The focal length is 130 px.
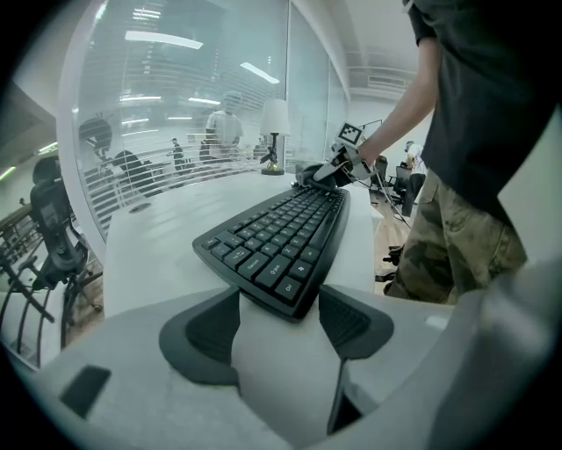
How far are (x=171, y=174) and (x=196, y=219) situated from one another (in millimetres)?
342

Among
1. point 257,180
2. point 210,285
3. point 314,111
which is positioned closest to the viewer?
point 210,285

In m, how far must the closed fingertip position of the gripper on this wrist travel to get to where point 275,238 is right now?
0.058

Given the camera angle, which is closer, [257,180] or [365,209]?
[365,209]

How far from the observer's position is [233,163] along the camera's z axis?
2.020ft

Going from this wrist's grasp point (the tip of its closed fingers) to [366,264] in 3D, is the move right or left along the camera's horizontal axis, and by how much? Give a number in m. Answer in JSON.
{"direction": "right", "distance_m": 0.102}

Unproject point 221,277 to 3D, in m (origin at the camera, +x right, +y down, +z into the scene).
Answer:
(-0.055, 0.050, 0.111)

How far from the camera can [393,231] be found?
5.639ft

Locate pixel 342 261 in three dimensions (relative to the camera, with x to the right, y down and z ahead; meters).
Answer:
(0.077, 0.049, 0.159)

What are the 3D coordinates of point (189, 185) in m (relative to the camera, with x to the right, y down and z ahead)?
(-0.361, -0.146, 0.448)

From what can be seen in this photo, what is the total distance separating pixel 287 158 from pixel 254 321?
1.027 metres

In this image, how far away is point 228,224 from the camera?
17.3cm

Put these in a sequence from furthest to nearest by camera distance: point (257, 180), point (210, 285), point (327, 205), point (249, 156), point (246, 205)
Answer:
point (249, 156)
point (257, 180)
point (246, 205)
point (327, 205)
point (210, 285)

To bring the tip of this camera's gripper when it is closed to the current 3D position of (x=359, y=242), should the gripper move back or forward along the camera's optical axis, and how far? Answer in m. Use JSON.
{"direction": "forward", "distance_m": 0.087}

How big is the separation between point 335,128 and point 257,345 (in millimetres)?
2564

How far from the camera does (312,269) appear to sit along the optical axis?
0.123 metres

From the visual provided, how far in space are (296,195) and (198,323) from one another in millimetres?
290

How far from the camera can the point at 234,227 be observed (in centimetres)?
16.6

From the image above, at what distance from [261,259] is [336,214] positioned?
0.165 m

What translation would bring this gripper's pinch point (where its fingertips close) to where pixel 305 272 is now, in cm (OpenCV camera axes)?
(1.3, -0.8, 0.6)

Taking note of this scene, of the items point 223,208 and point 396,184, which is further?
point 396,184

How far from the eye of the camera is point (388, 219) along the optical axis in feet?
6.890

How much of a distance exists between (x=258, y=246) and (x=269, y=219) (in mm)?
62

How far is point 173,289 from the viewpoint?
10.4 centimetres

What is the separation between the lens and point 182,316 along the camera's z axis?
0.041 m

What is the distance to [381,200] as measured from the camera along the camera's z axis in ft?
10.045

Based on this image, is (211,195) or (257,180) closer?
(211,195)
